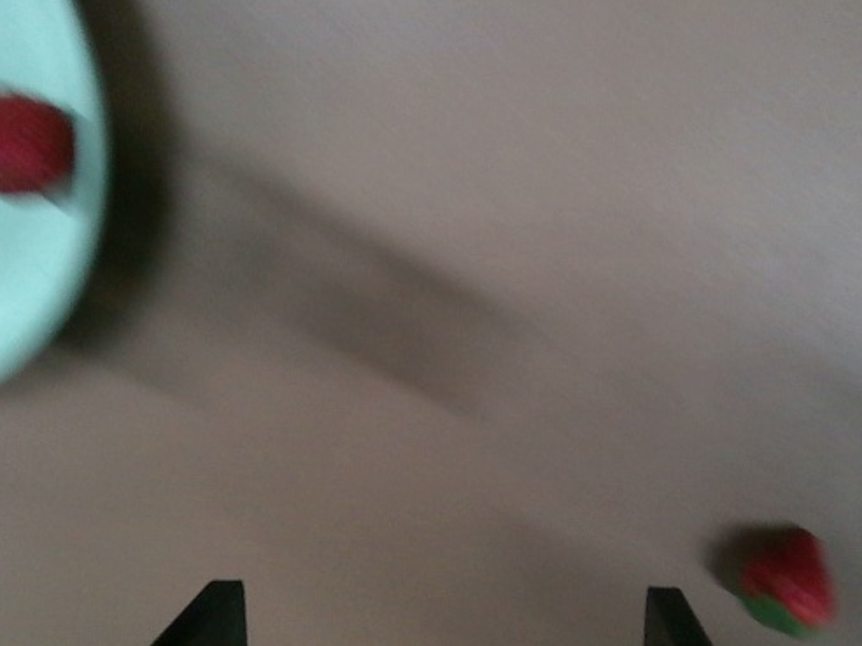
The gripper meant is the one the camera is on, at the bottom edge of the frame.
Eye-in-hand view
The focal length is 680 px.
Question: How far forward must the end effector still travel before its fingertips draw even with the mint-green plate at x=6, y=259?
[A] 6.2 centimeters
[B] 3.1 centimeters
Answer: A

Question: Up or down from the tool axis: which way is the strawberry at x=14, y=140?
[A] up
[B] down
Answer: A

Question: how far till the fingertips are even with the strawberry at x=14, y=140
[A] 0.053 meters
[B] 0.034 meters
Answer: B

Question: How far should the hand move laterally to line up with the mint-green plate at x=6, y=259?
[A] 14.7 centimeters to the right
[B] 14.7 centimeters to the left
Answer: B

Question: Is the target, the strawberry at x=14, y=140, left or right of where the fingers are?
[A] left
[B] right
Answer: A

